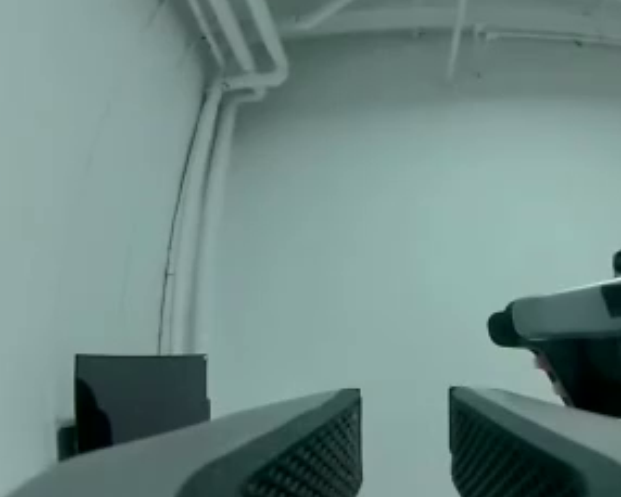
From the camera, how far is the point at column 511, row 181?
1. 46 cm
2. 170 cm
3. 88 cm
2
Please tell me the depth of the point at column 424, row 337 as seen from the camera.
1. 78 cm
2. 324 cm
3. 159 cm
3
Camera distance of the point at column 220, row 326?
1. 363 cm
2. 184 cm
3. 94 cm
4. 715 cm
2
